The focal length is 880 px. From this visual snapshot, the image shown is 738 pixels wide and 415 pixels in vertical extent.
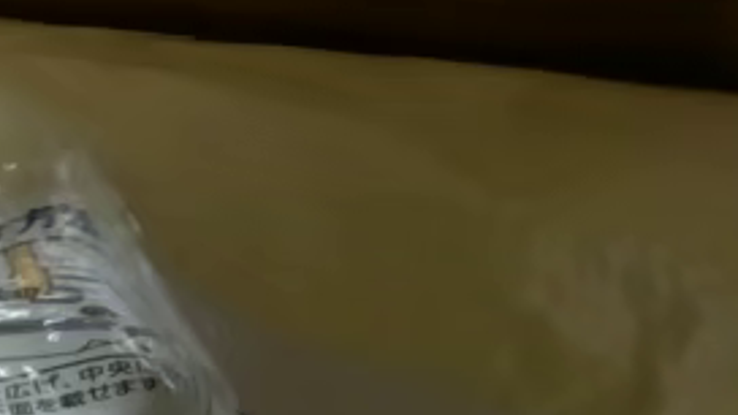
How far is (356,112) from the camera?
78 mm

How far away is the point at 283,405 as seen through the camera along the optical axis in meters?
0.090

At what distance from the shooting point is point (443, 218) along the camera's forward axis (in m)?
0.082

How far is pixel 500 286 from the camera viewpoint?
8.5 centimetres

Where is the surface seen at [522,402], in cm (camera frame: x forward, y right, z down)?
(9.1, 1.4, 1.9)

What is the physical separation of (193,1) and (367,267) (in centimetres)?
2.9

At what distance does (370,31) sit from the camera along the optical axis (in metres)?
0.075

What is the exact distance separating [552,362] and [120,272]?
0.042m

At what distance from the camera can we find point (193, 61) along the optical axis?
0.077m

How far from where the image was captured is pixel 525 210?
8.2cm

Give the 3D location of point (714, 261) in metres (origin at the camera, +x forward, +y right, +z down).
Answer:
(0.084, 0.029, 0.005)

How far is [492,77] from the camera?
0.253 feet

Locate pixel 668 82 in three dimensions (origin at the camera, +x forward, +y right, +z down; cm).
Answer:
(7.6, 2.3, -1.0)

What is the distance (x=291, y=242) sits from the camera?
0.082m

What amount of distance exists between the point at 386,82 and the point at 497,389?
33mm

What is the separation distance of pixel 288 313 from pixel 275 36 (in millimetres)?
27
